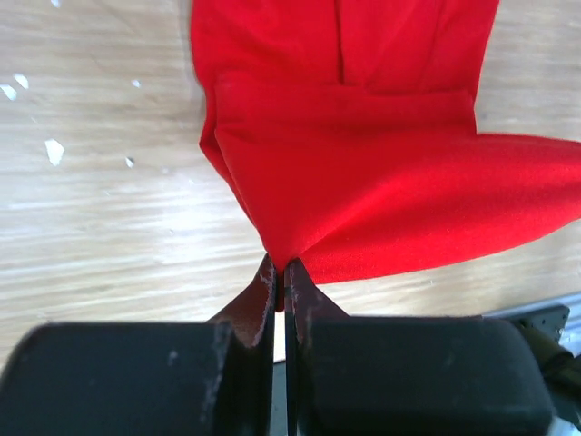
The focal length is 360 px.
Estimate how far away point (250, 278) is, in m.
0.321
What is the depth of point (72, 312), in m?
0.278
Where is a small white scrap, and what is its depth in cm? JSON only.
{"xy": [55, 150], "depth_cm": 23.7}
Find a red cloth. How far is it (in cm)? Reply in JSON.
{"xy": [339, 135], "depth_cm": 27.9}
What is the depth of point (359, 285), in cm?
36.6
